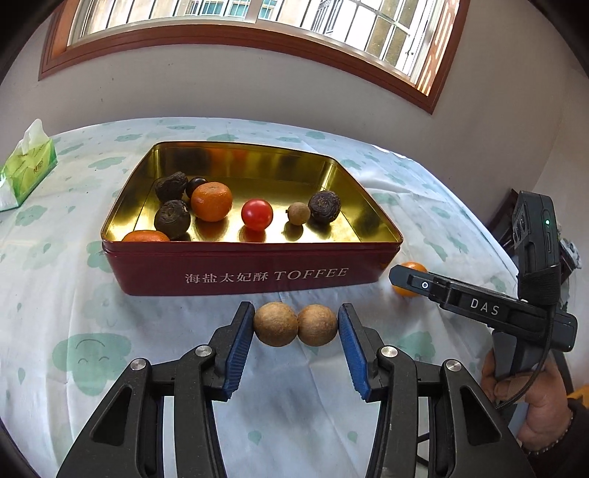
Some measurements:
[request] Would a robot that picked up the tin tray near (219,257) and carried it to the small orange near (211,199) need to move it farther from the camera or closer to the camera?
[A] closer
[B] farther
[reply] [B] farther
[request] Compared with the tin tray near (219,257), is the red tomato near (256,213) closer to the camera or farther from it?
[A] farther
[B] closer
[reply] [A] farther
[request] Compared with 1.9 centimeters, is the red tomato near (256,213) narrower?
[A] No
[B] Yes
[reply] [A] No
